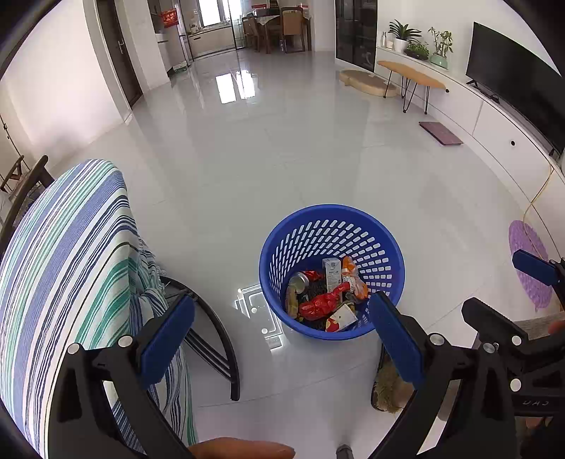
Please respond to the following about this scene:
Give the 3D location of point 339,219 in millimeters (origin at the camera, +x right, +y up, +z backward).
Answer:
(117, 34, -434)

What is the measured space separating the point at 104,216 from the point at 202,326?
1.490 feet

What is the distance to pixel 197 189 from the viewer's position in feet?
2.84

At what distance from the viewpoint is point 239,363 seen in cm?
48.9

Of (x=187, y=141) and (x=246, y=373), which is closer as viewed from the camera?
(x=246, y=373)

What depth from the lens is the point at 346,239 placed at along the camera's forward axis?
474 millimetres

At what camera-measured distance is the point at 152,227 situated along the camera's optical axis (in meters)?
0.77

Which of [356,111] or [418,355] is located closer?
[418,355]

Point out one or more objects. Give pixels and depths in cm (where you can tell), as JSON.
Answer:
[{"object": "floor", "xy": [268, 148], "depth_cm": 97.7}, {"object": "striped table", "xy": [60, 254]}]

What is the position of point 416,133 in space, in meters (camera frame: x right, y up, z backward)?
(0.819, 0.625, -1.022)

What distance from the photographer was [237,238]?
2.331 ft

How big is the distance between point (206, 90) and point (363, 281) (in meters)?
2.23

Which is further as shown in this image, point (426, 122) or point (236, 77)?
point (236, 77)

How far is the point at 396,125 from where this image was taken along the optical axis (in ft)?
3.50

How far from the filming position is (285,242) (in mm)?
436

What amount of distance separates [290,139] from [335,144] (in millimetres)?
226

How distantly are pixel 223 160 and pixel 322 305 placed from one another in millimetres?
814

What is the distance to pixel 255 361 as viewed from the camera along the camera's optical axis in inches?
19.35
